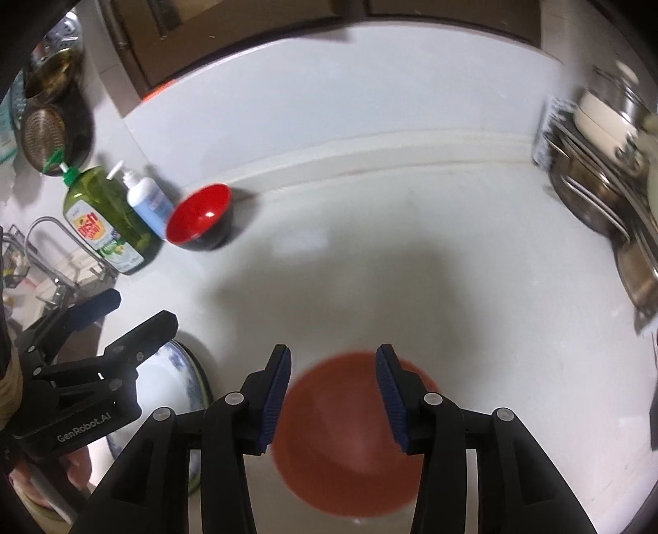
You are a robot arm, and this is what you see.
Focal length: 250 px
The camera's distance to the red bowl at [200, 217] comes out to 15 inches.
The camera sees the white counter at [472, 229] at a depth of 12 inches.
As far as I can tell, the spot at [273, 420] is 3 inches from the camera.
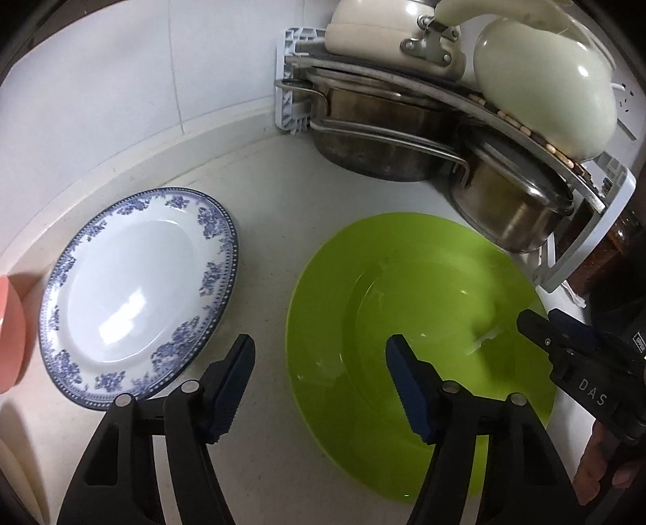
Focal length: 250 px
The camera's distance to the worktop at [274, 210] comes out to 9 inches.
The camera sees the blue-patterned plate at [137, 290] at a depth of 6 inches.
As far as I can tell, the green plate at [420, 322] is 6 inches from the camera.
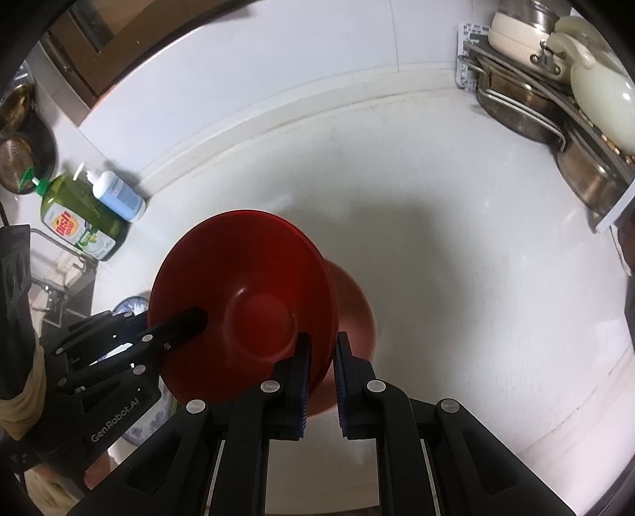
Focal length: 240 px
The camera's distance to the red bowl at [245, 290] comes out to 7 inches.
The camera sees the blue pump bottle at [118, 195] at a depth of 13 inches.
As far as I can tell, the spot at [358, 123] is 13 inches from the camera.
